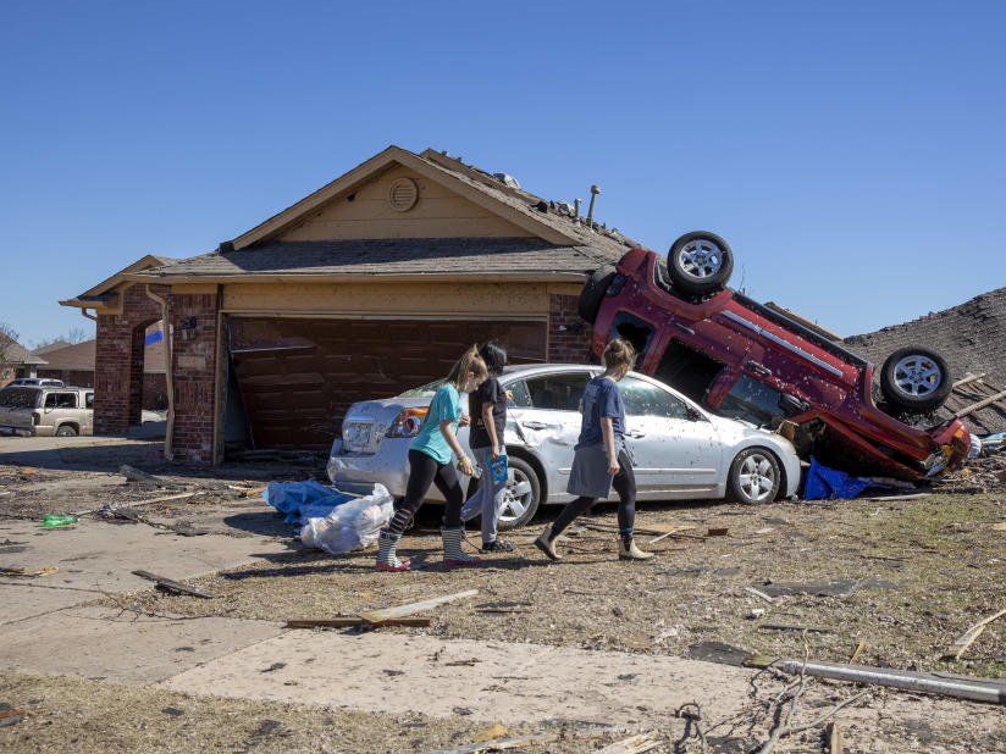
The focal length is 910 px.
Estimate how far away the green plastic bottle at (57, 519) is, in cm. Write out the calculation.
Edge pixels: (42, 520), (77, 520)
Actual span ≈ 33.4 cm
Apparent span = 77 - 42 = 35 px
Depth = focal length · actual span / apparent span = 910 · 33.4 / 35 = 868.4 cm
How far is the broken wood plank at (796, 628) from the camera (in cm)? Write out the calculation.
Edge pixels: (760, 625), (834, 630)
Actual span ≈ 38.7 cm
Apparent span = √((834 - 760)² + (630 - 625)²) = 74 px
Depth = focal length · actual span / apparent span = 910 · 38.7 / 74 = 475.9 cm
